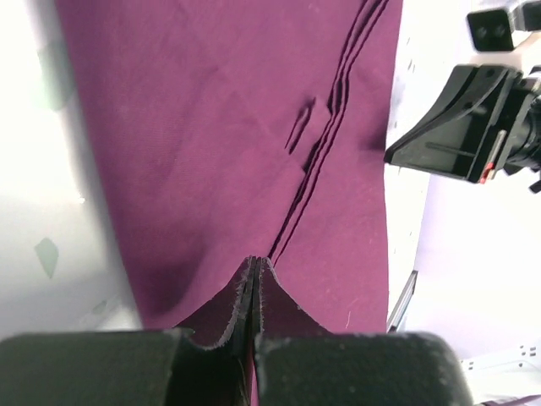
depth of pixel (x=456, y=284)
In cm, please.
The depth is 81.8 cm.
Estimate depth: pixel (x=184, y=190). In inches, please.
It's about 5.2 in away.
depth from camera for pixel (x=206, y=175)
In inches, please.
The camera is 5.5 in from pixel (x=206, y=175).
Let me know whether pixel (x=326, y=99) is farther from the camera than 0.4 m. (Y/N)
N.
